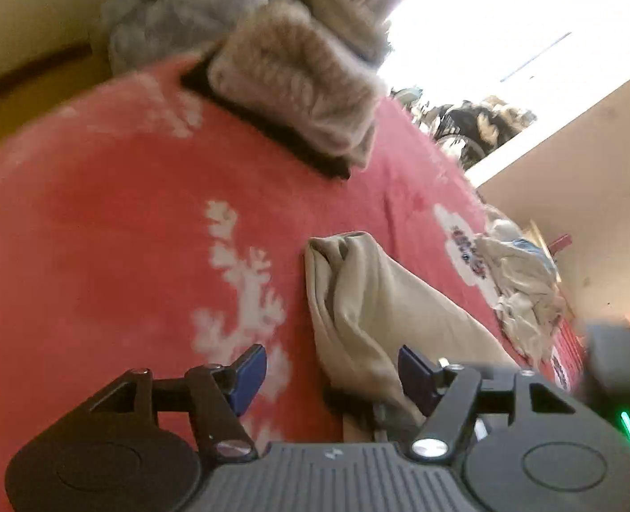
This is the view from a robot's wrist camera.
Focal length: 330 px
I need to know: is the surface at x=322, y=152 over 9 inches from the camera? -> Yes
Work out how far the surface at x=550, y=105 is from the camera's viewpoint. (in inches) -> 78.6 inches
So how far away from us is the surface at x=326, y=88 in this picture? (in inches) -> 12.6 inches
